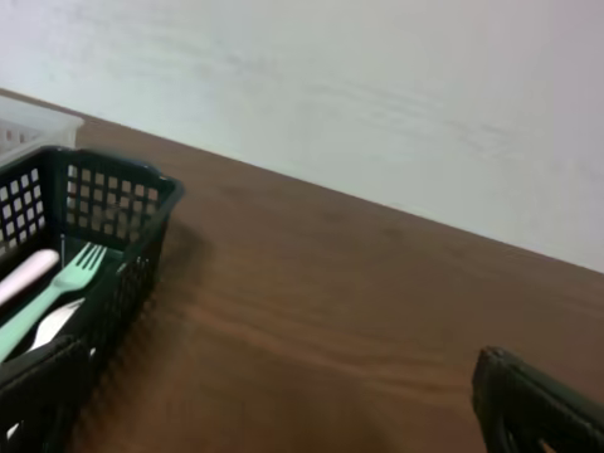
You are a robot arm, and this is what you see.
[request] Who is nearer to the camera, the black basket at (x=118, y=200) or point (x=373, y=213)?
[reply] black basket at (x=118, y=200)
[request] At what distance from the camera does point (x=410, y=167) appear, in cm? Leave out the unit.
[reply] 59.2
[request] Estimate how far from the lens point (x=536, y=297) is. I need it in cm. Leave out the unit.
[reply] 51.9
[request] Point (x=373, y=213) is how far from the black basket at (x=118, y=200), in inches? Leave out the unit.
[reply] 14.4
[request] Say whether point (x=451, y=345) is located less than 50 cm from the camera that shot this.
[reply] Yep
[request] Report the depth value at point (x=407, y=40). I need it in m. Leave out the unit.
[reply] 0.509
